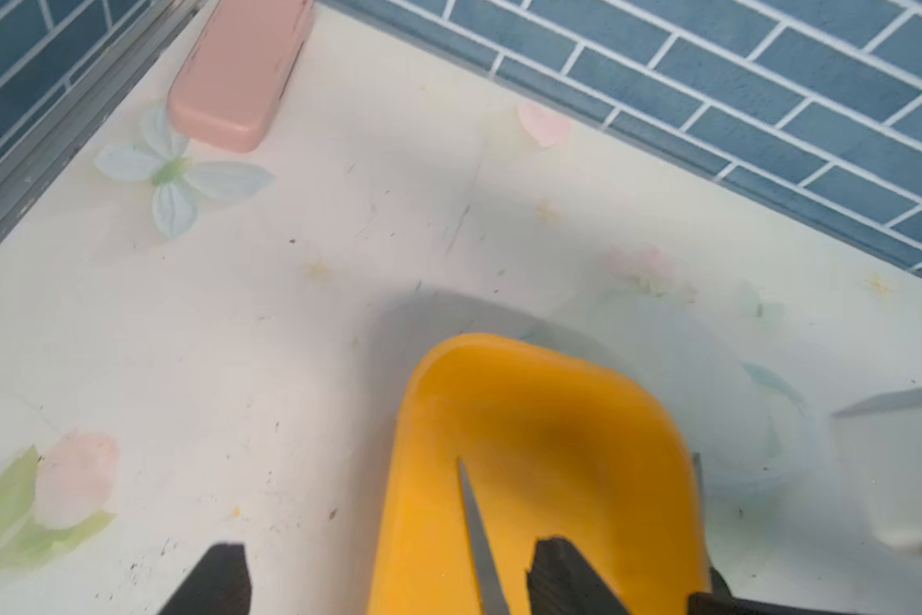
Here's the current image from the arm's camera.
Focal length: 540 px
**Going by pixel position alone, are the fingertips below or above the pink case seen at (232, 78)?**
below

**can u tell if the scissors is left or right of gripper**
right

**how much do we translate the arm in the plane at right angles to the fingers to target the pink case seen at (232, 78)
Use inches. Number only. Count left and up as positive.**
(+4.7, +0.1)

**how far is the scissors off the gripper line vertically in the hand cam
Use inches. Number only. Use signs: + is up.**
-7.9

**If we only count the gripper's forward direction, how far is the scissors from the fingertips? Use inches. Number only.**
4.6

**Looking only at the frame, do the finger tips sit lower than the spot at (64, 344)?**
yes

